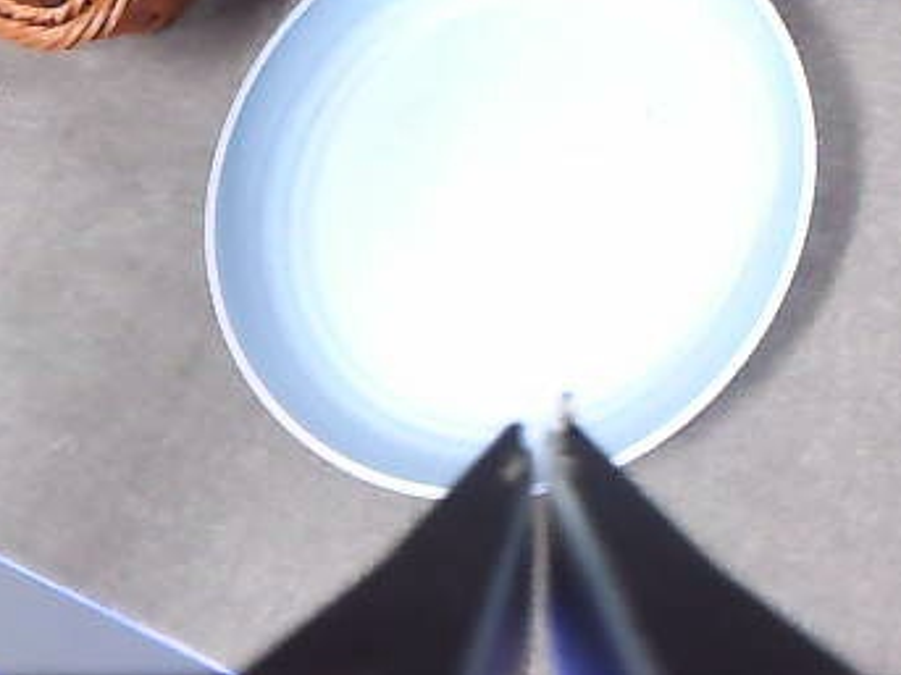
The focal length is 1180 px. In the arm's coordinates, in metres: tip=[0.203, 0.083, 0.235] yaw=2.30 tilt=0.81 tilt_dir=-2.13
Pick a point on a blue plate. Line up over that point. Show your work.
Blue plate: at (285, 363)
Where the gripper would land: (763, 643)
Gap right in the picture ≈ -0.152 m
Gap up in the picture ≈ 0.088 m
Picture right, in the arm's axes = (cos(yaw), sin(yaw)) = (cos(2.30), sin(2.30)) = (-0.666, 0.746)
Picture up, in the arm's axes = (-sin(yaw), cos(yaw)) = (-0.746, -0.666)
Move = gap right × picture right + gap up × picture up = -0.152 × (-0.666, 0.746) + 0.088 × (-0.746, -0.666) = (0.036, -0.172) m
Goal = tip + move = (0.203, 0.083) + (0.036, -0.172) = (0.239, -0.089) m
Distance to move = √(0.036² + (-0.172)²) = 0.176 m
Lined up before the move (within 0.02 m)? 0.176 ≥ 0.02, so no
